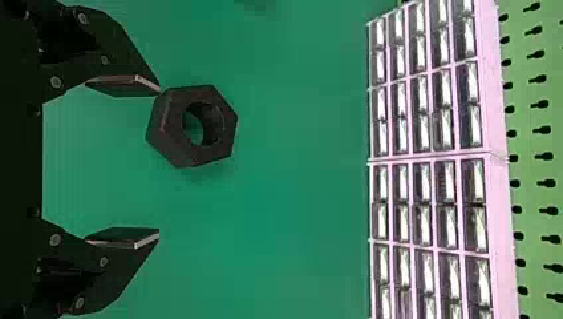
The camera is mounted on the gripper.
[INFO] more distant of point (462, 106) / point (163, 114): Point (462, 106).
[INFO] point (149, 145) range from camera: 325 mm.
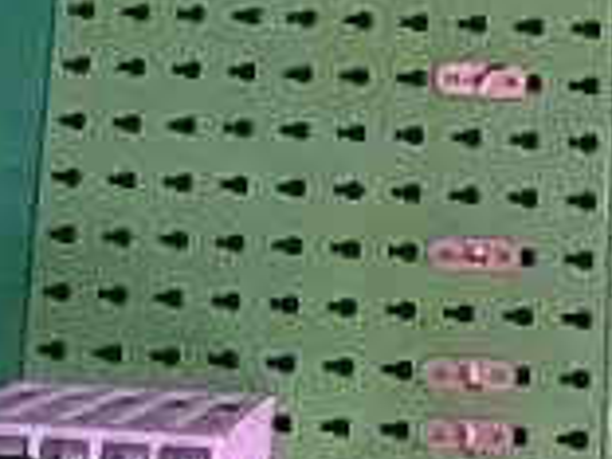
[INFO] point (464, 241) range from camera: 717 mm.
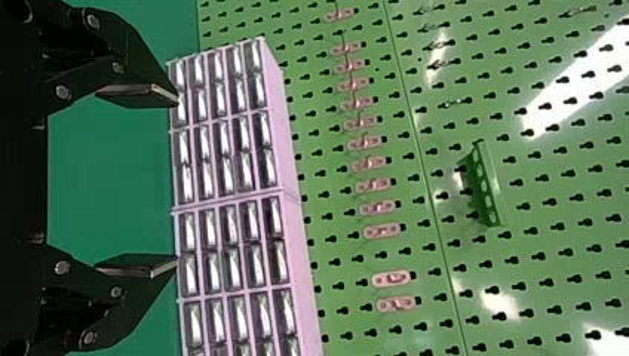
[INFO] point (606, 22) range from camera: 685 mm.
